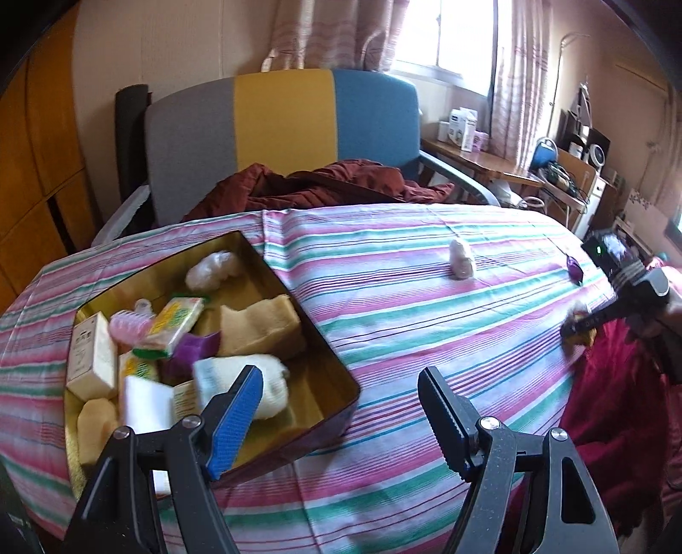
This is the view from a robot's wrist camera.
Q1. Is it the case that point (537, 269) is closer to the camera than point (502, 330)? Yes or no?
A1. No

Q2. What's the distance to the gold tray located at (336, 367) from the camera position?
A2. About 20.5 cm

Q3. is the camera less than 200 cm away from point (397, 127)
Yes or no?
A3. Yes

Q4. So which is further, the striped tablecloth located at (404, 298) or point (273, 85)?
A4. Point (273, 85)

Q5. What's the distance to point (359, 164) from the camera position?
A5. About 62.8 cm

